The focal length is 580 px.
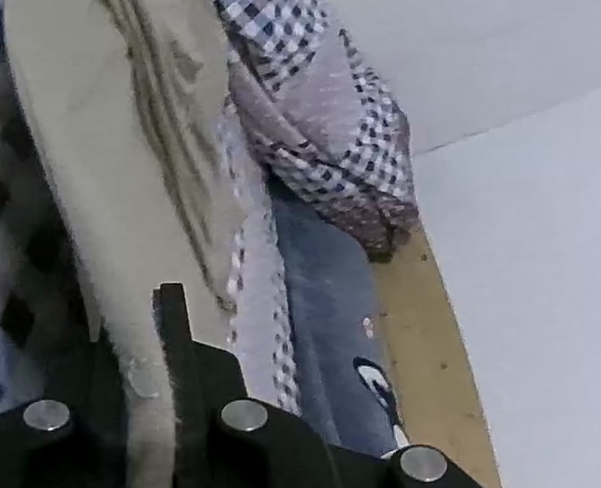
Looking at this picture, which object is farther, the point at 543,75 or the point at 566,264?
the point at 543,75

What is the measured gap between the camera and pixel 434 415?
4.325 feet

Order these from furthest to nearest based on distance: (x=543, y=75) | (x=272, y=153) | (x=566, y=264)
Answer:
(x=543, y=75)
(x=566, y=264)
(x=272, y=153)

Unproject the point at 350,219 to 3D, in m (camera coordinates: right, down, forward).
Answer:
(0.127, -0.058, 1.455)

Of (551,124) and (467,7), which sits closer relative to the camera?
(467,7)

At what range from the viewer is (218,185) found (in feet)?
2.466

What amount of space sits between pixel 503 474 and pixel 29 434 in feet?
4.473

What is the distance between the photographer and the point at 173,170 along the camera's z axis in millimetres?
565

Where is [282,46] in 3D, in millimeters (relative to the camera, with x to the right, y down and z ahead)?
(-26, -369, 1049)

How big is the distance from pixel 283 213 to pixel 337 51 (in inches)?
16.11

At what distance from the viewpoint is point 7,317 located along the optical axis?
26.2cm

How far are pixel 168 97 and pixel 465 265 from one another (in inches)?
50.55

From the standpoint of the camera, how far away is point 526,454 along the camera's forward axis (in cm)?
123.4

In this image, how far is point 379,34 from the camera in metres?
1.602

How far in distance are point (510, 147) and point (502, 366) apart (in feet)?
2.576

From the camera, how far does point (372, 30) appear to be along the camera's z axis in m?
1.591

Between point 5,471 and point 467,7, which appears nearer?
point 5,471

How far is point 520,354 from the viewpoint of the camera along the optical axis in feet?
4.596

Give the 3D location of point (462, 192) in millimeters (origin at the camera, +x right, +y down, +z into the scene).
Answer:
(527, -146, 1802)

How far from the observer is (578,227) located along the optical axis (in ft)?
5.196

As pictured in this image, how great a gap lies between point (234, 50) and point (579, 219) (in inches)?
46.13

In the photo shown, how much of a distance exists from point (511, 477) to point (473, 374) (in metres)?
0.292

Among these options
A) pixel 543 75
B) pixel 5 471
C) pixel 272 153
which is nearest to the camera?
pixel 5 471
